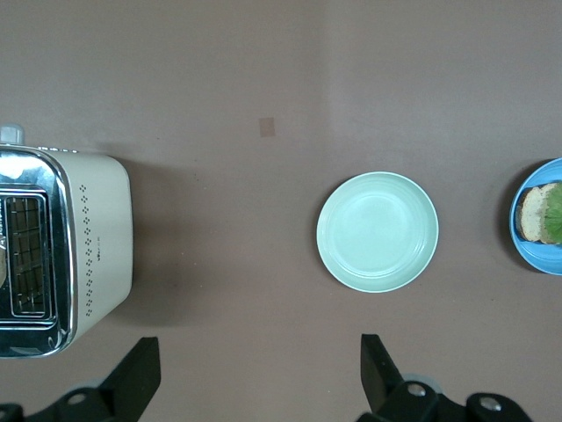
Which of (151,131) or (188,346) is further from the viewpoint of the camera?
(188,346)

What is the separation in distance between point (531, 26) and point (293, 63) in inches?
14.99

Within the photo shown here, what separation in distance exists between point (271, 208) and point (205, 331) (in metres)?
0.24

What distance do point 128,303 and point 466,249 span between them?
58.6 centimetres

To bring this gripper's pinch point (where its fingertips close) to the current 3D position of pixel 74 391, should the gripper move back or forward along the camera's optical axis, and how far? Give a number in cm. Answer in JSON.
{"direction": "back", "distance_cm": 5.8}

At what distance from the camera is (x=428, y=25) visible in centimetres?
53.2

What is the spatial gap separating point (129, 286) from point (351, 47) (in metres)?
0.52

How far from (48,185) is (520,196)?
67.5cm

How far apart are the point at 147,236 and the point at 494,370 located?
65.4 cm

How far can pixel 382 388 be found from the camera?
116 millimetres

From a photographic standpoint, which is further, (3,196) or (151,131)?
(151,131)

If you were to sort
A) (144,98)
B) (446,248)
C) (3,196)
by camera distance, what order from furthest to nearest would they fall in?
(446,248), (144,98), (3,196)

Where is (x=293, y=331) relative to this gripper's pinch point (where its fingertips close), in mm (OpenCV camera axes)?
(28, 141, 427)

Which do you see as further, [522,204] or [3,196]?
[522,204]

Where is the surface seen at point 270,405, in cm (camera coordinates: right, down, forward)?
(-2.3, 34.3, 60.8)

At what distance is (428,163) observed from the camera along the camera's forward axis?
55.9 centimetres

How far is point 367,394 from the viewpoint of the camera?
0.14 m

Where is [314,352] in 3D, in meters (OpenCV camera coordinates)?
(0.054, 0.241, 0.596)

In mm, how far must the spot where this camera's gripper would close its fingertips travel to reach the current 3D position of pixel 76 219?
332

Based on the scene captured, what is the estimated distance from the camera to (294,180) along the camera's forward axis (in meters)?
0.56

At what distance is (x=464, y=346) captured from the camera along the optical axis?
23.62 inches

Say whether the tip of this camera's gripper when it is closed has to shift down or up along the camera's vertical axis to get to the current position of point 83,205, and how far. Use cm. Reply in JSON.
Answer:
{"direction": "up", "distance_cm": 7.4}

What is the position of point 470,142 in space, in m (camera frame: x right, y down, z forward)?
(0.307, -0.118, 0.556)

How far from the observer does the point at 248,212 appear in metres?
0.56

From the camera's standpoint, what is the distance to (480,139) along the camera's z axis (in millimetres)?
555

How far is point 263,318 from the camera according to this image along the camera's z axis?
58.7 centimetres

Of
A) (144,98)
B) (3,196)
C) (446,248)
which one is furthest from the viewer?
(446,248)
